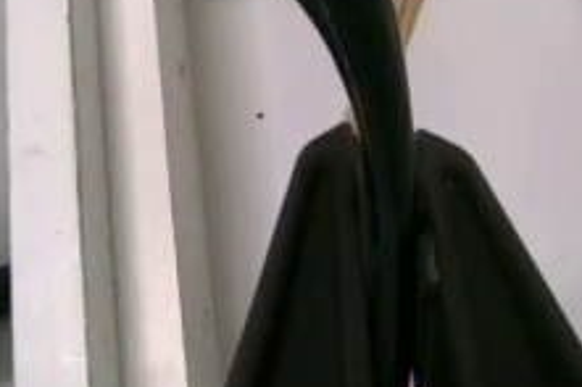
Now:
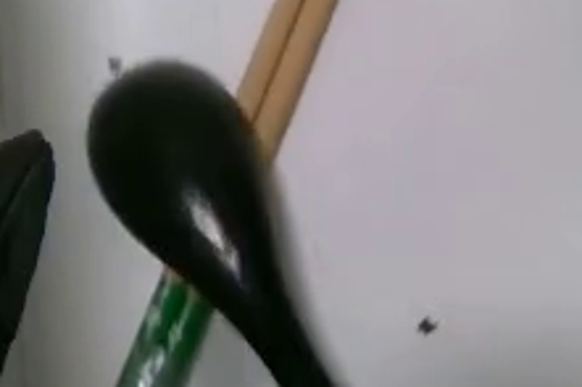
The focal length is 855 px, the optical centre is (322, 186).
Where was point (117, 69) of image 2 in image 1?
[262, 118]
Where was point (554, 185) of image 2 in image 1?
[503, 184]
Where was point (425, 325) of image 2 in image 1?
hidden
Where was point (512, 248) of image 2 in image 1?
hidden
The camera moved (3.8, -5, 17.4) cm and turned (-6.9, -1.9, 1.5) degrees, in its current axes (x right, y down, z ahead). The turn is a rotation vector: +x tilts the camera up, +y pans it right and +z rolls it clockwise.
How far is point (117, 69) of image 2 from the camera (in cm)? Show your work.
Same point in image 1: (262, 118)
Lens distortion: small
Without the rotation = (262, 118) rotated by (6.9, 1.9, -1.5) degrees = (287, 14)
Parallax in x = 287 - 117 = 170 px
Pixels from centre = 287 - 322 = -35 px
Depth = (focal length * move right - pixels from centre * move ahead) / parallax = (855 * 3.8 - (-35) * 17.4) / 170 = (3249 - (-609)) / 170 = 3858 / 170 = 22.7 cm
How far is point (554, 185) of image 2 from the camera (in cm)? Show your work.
Same point in image 1: (503, 184)
Lens distortion: small
Without the rotation = (503, 184) rotated by (6.9, 1.9, -1.5) degrees = (533, 75)
Parallax in y = 75 - 185 = -110 px
Pixels from centre = 75 - 186 = -111 px
Depth = (focal length * move down - pixels from centre * move ahead) / parallax = (855 * (-5) - (-111) * 17.4) / (-110) = (-4275 - (-1931.4)) / (-110) = -2343.6 / (-110) = 21.3 cm
